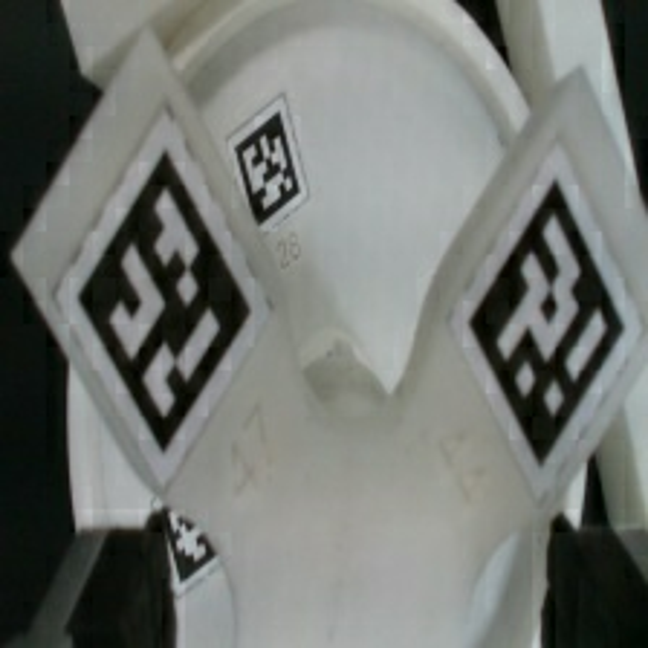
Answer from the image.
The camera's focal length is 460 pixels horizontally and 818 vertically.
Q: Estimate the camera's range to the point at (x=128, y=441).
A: 7.5 cm.
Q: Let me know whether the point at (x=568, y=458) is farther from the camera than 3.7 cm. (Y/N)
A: Y.
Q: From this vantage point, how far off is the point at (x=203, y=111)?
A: 18.2 cm.
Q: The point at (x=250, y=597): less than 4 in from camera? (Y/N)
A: Y.
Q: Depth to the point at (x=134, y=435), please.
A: 7.5 cm.
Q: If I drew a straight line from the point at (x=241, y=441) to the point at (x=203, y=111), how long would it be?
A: 12.5 cm.
